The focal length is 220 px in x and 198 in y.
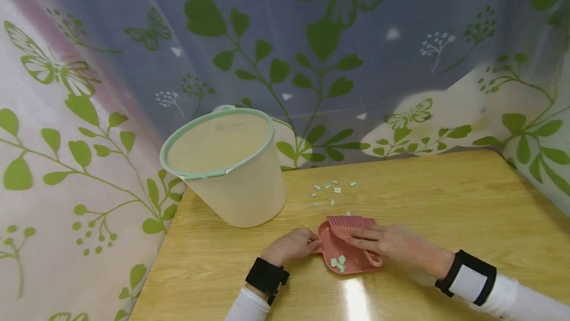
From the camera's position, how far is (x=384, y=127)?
1.994 ft

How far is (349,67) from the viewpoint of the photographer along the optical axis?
18.87 inches

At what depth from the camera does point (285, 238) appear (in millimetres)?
468

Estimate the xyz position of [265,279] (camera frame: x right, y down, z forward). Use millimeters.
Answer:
(-36, 242, 412)

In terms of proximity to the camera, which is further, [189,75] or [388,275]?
[189,75]

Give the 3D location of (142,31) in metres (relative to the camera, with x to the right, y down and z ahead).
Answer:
(-0.289, -0.290, 0.455)

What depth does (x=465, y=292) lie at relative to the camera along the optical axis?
33.5 cm

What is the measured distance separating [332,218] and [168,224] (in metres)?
0.488

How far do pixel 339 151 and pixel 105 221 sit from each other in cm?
61.8

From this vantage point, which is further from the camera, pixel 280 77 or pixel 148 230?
pixel 148 230

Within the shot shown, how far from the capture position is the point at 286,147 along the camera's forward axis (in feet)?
2.259

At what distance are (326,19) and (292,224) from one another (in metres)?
0.522

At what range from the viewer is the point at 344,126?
61.0cm

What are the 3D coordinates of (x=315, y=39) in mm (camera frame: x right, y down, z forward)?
(59, -262, 438)

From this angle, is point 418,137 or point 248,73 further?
point 418,137

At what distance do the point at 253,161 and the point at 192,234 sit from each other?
14.72 inches

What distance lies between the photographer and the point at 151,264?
591 mm

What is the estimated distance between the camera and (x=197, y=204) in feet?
2.439

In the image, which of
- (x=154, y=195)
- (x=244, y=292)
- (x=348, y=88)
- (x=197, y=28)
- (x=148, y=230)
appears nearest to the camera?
(x=244, y=292)

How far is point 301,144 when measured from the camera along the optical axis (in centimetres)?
67.5

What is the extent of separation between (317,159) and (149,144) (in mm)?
503

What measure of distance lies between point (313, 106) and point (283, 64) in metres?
0.134

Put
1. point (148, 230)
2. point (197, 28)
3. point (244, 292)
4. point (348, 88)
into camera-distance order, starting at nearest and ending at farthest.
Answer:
point (244, 292), point (197, 28), point (348, 88), point (148, 230)
